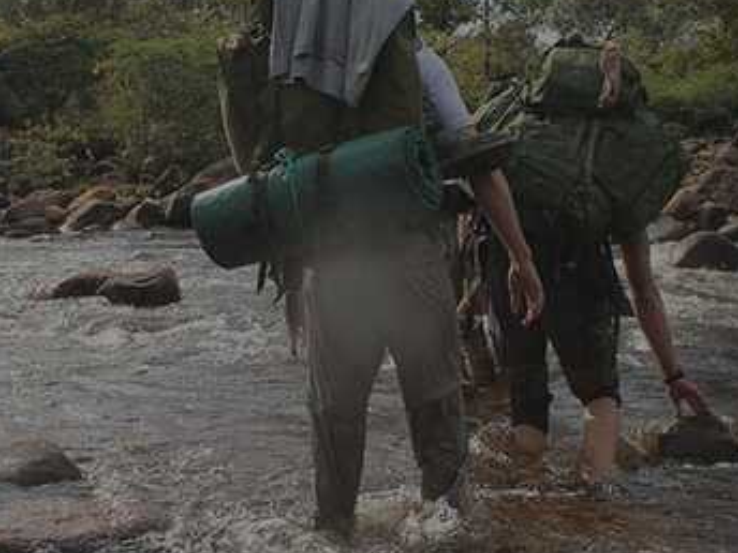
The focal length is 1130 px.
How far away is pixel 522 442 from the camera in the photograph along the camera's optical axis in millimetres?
5106

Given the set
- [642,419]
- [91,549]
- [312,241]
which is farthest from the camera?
[642,419]

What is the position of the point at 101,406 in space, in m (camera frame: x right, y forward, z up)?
(-1.64, 6.93, -0.80)

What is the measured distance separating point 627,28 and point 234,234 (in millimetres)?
44400

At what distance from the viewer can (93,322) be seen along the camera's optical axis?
1040 centimetres

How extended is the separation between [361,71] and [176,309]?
8174 mm

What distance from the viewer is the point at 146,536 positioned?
427cm

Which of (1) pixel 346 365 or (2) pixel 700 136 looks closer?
(1) pixel 346 365

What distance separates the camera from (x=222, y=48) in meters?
3.64

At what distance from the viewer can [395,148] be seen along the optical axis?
10.7 feet

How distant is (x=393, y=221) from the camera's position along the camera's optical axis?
11.2 feet

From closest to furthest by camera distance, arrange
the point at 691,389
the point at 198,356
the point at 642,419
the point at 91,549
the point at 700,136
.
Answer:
1. the point at 91,549
2. the point at 691,389
3. the point at 642,419
4. the point at 198,356
5. the point at 700,136

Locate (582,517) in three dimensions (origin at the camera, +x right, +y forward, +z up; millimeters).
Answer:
(829, 4519, -939)

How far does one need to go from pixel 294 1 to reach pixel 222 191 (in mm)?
632

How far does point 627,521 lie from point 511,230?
146 cm

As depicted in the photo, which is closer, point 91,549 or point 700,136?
point 91,549

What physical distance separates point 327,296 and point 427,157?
56cm

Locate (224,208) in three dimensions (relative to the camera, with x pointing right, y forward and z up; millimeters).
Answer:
(-448, 3482, 209)

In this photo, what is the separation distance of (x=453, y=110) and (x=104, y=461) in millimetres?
2853

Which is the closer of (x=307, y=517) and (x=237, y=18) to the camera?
(x=307, y=517)

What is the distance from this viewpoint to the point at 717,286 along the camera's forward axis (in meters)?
12.6

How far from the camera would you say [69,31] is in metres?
40.8

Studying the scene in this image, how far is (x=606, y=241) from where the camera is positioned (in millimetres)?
4817
